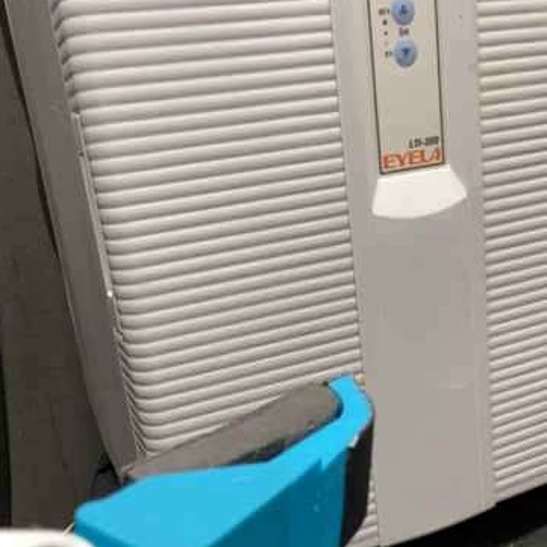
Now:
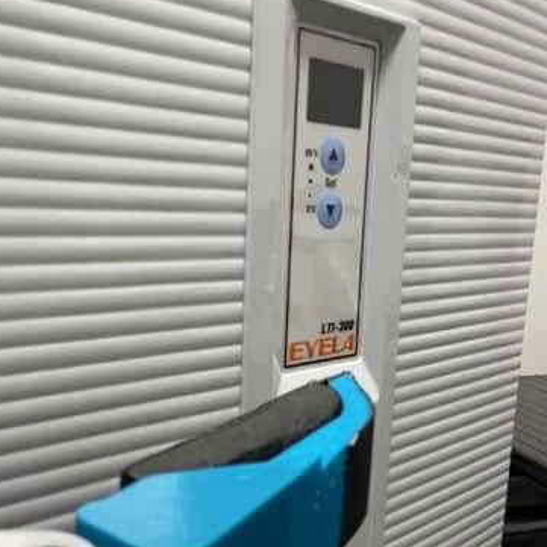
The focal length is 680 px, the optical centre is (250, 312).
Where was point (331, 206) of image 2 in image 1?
[406, 50]
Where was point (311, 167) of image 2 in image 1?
[385, 22]
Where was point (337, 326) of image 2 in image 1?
[423, 141]
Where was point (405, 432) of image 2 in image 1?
[501, 225]
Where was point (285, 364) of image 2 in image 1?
[381, 171]
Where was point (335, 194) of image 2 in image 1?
[409, 39]
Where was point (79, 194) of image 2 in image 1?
[217, 66]
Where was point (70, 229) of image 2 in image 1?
[215, 88]
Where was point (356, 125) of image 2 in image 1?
out of view
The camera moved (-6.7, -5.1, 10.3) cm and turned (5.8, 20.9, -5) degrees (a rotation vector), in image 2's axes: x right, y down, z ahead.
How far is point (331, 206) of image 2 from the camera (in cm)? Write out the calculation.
In image 1: (406, 50)
Lens distortion: small
With the camera's turn undone = (406, 50) rotated by (-5.8, -20.9, 5) degrees = (172, 134)
Shift in x = 172 - 331 = -159 px
Pixels from centre = 172 - 250 = -78 px
Depth = (focal length * move right - pixels from centre * move ahead) / shift = (680 * (-6.7) - (-78) * 10.3) / (-159) = (-4556 - (-803.4)) / (-159) = -3752.6 / (-159) = 23.6 cm
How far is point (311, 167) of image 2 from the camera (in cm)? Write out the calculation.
In image 1: (385, 22)
Lens distortion: small
With the camera's turn undone = (385, 22) rotated by (-5.8, -20.9, 5) degrees = (155, 105)
Shift in x = 155 - 311 = -156 px
Pixels from centre = 155 - 250 = -95 px
Depth = (focal length * move right - pixels from centre * move ahead) / shift = (680 * (-6.7) - (-95) * 10.3) / (-156) = (-4556 - (-978.5)) / (-156) = -3577.5 / (-156) = 22.9 cm
